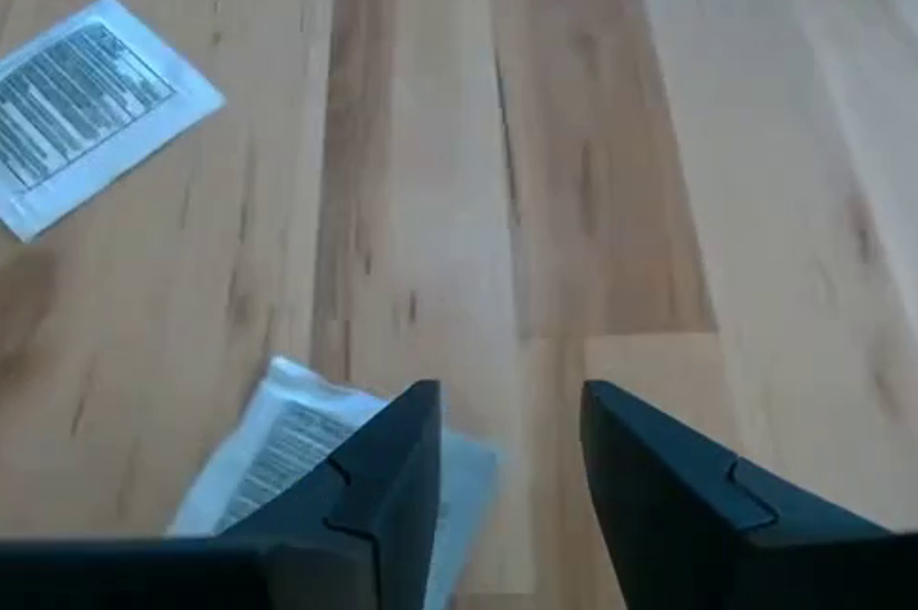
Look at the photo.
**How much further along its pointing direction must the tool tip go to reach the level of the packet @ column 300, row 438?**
9 millimeters

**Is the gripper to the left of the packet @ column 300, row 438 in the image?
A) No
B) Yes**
A

